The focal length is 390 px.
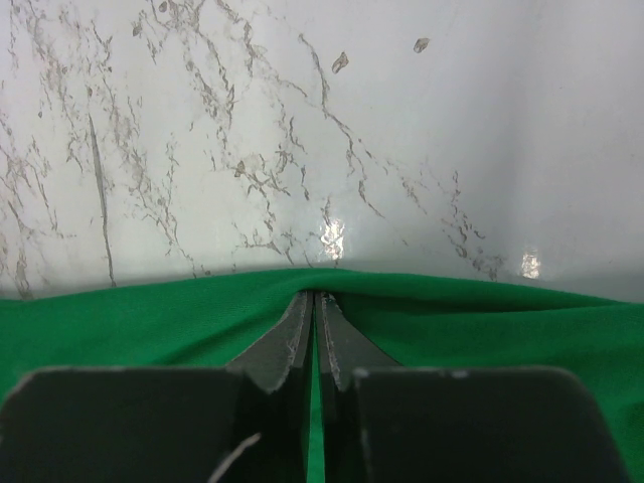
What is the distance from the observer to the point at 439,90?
0.410ft

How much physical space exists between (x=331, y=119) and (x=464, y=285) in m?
0.073

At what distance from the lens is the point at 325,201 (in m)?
0.147

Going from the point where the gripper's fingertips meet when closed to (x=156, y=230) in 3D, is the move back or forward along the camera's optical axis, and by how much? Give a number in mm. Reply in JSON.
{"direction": "forward", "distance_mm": 31}

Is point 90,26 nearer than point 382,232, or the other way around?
point 382,232

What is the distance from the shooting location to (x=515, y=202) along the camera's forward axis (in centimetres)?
12.3

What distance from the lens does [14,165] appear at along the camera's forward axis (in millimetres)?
208

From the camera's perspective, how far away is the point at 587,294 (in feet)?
0.394

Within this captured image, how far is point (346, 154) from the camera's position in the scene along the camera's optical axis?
0.140m

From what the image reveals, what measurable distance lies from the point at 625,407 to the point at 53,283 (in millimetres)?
258

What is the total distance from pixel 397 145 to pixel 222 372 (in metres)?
0.114

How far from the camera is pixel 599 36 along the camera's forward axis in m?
0.108

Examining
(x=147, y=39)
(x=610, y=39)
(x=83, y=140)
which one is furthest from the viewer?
(x=83, y=140)

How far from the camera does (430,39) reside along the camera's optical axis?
123mm

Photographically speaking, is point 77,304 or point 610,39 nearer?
point 610,39

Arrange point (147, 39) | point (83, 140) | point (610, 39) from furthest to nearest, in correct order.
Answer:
point (83, 140)
point (147, 39)
point (610, 39)

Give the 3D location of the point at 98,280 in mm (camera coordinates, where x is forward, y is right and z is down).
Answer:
(201, -114, 19)

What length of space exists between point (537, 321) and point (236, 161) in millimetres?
120

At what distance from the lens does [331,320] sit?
4.26 inches

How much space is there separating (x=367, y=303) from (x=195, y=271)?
0.082 metres

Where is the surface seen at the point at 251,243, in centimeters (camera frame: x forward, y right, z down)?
(16.2, -2.8, 0.0)

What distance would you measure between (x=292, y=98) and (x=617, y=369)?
13.5 cm

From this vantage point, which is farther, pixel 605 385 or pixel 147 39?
pixel 147 39

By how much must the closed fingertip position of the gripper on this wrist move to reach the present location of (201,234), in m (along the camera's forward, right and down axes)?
(0.022, -0.049, -0.024)

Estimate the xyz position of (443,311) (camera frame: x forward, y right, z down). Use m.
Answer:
(0.128, 0.040, 0.022)

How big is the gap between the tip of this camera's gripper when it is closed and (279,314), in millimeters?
16

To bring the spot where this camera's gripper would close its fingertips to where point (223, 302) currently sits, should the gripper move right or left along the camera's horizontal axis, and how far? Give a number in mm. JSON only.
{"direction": "left", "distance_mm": 37}
